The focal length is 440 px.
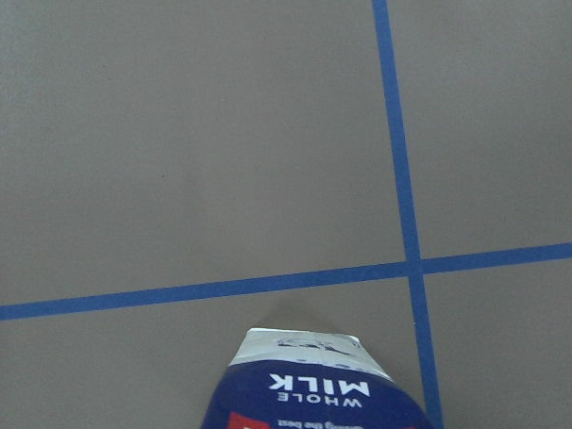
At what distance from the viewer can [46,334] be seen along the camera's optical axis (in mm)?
302

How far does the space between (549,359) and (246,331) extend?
20.2cm

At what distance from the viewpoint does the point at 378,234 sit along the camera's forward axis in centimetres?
30.0

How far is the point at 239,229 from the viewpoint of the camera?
30.4 cm

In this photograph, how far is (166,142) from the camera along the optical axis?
1.020 ft

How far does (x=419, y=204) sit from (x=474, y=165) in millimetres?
46

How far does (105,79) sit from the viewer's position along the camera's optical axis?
316mm

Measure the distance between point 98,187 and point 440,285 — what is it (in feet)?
0.807

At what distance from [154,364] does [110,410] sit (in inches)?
1.68

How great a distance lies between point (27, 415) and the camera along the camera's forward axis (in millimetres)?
297

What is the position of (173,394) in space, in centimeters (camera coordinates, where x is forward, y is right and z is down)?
(29.5, -7.6, 12.2)

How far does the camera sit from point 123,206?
1.010ft

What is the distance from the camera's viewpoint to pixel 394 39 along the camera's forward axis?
0.312m

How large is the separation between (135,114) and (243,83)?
0.081 m

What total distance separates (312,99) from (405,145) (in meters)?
0.072

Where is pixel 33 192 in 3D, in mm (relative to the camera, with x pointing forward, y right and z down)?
(311, -180, -15)

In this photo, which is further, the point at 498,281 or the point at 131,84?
the point at 131,84

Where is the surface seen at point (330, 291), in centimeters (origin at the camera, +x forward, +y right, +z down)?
(29.8, 3.0, 5.3)

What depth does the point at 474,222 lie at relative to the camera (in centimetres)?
29.9
